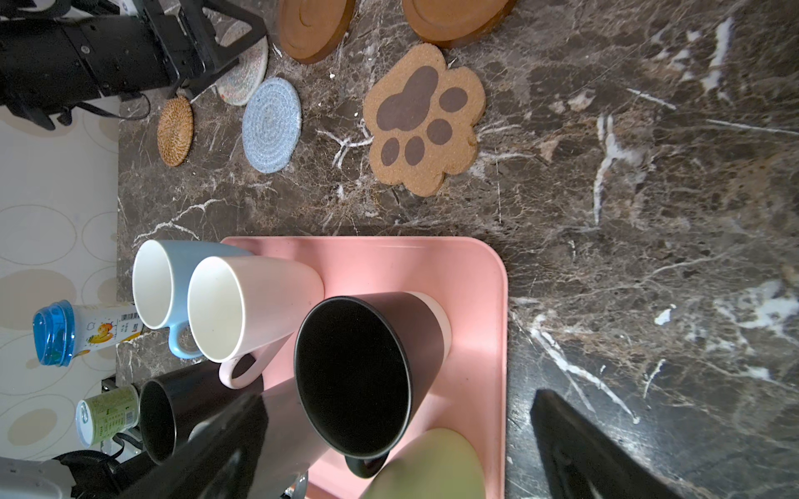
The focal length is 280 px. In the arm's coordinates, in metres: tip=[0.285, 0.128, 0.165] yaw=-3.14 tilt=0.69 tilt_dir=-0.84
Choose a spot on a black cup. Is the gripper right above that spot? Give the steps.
Black cup: pixel (389, 323)
Where the gripper would land: (485, 319)
Offset right in the image ≈ -0.031 m
Offset up in the image ≈ 0.014 m
Image right, in the arm's axes = (cos(yaw), sin(yaw)) = (cos(-3.14), sin(-3.14)) = (-1.000, -0.002)
Image up, in the arm's axes = (-sin(yaw), cos(yaw)) = (0.002, -1.000)
Move = offset right * image right + offset up * image up = -0.031 * (-1.000, -0.002) + 0.014 * (0.002, -1.000) = (0.031, -0.014) m
Target = tip + move = (0.285, 0.128) + (0.031, -0.014) = (0.316, 0.114) m
Length of the move = sqrt(0.031^2 + (-0.014)^2) = 0.034 m
Lined up (within 0.02 m)? 0.034 >= 0.02, so no
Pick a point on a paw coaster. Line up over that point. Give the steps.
Paw coaster: pixel (425, 102)
Where the gripper would land: (485, 319)
Offset right in the image ≈ -0.049 m
Offset up in the image ≈ 0.176 m
Image right, in the arm's axes = (cos(yaw), sin(yaw)) = (cos(-3.14), sin(-3.14)) = (-1.000, -0.002)
Image up, in the arm's axes = (-sin(yaw), cos(yaw)) = (0.002, -1.000)
Move = offset right * image right + offset up * image up = -0.049 * (-1.000, -0.002) + 0.176 * (0.002, -1.000) = (0.049, -0.176) m
Target = tip + move = (0.285, 0.128) + (0.049, -0.176) = (0.334, -0.048) m
Length of the move = sqrt(0.049^2 + (-0.176)^2) = 0.183 m
Already lined up (within 0.02 m)? 0.183 >= 0.02, so no
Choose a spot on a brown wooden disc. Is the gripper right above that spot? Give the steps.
Brown wooden disc: pixel (312, 21)
Where the gripper would land: (485, 319)
Offset right in the image ≈ -0.183 m
Offset up in the image ≈ 0.294 m
Image right, in the arm's axes = (cos(yaw), sin(yaw)) = (cos(-3.14), sin(-3.14)) = (-1.000, -0.002)
Image up, in the arm's axes = (-sin(yaw), cos(yaw)) = (0.002, -1.000)
Move = offset right * image right + offset up * image up = -0.183 * (-1.000, -0.002) + 0.294 * (0.002, -1.000) = (0.184, -0.294) m
Target = tip + move = (0.285, 0.128) + (0.184, -0.294) = (0.469, -0.166) m
Length of the move = sqrt(0.184^2 + (-0.294)^2) = 0.347 m
Lined up (within 0.02 m)? 0.347 >= 0.02, so no
